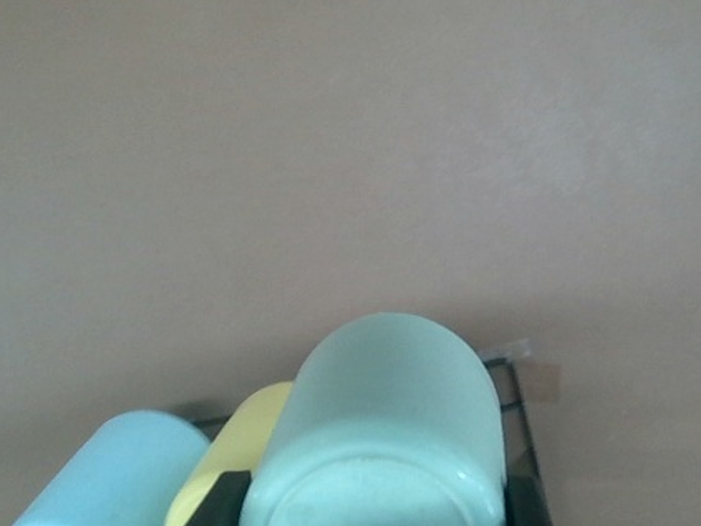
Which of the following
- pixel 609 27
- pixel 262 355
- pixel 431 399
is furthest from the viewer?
pixel 262 355

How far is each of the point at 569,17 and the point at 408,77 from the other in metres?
0.098

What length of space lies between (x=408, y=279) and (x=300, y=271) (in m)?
0.066

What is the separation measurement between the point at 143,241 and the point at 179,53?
11.7 centimetres

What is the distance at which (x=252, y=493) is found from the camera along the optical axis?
0.128 metres

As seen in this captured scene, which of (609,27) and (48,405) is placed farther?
(48,405)

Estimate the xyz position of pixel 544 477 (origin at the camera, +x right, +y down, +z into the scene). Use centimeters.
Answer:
(11.6, 12.9, 37.3)

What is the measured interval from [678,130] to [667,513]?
225 mm

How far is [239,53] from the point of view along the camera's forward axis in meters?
0.398

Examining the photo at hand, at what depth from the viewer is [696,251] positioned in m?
0.348

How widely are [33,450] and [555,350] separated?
0.342m

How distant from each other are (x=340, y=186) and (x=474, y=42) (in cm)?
11.5

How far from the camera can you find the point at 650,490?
1.181 feet

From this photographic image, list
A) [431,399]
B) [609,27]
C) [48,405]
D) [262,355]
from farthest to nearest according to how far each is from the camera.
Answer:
[48,405] → [262,355] → [609,27] → [431,399]

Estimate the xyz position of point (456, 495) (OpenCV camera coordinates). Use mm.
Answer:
(20, 44, 119)

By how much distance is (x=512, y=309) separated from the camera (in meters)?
0.371

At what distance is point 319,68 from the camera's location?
388 millimetres

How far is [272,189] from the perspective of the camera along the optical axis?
398mm

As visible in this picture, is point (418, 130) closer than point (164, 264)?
Yes

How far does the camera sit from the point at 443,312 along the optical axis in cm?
38.0

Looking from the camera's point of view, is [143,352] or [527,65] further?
[143,352]

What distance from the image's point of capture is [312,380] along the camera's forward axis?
16.1 centimetres

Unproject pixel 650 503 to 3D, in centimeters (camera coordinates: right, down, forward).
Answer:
(17.8, 14.3, 36.0)
